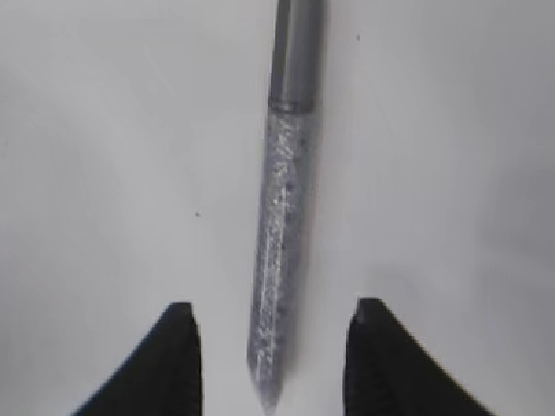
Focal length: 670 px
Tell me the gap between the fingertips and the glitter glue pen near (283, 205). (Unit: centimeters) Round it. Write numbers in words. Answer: Eight centimetres
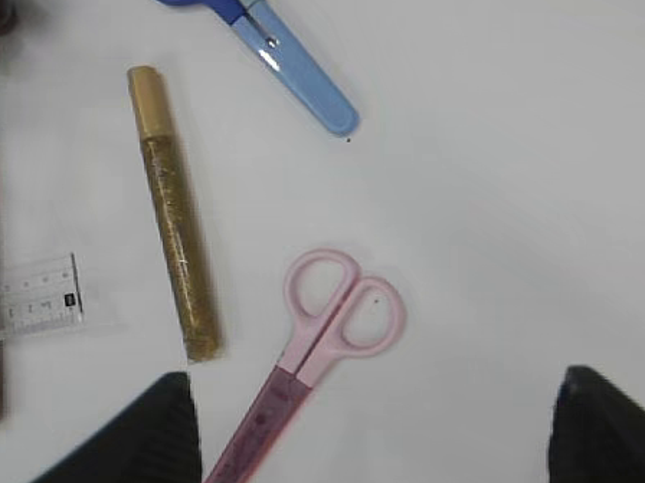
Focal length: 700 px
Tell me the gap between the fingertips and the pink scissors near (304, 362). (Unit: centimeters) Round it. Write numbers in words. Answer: Eighteen centimetres
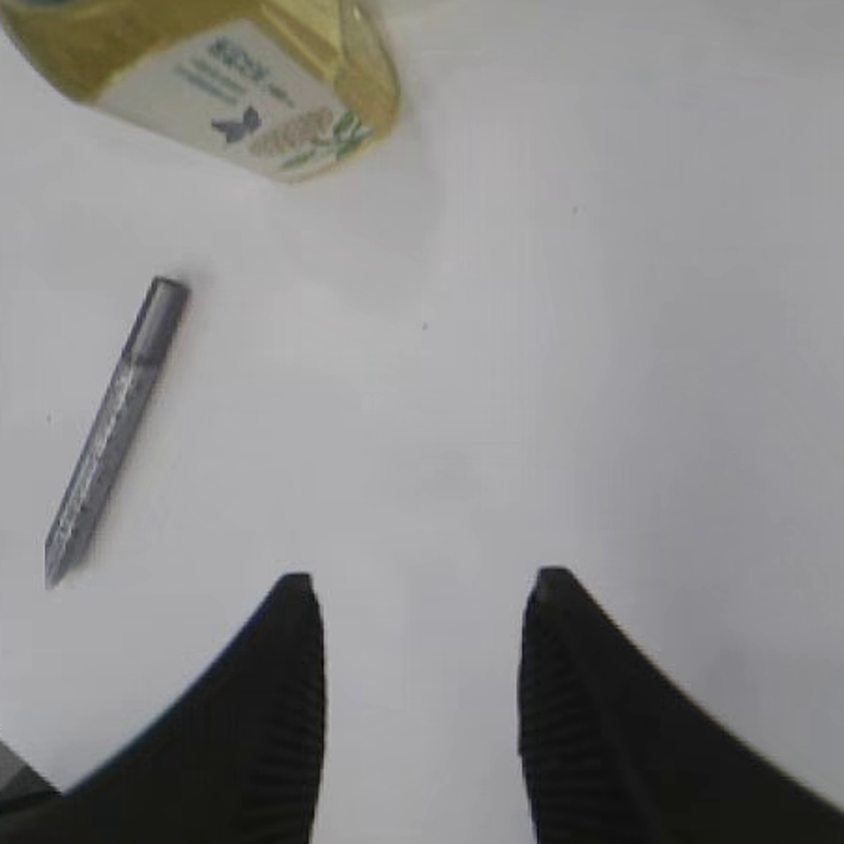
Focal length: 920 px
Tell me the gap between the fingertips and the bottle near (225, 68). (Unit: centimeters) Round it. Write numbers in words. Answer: Sixteen centimetres
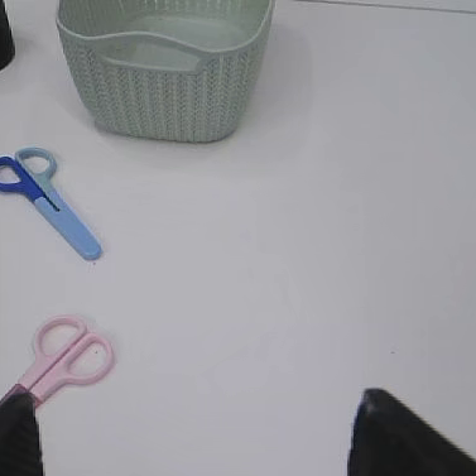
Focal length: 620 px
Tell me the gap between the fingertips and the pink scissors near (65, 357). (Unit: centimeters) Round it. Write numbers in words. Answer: Twenty-seven centimetres
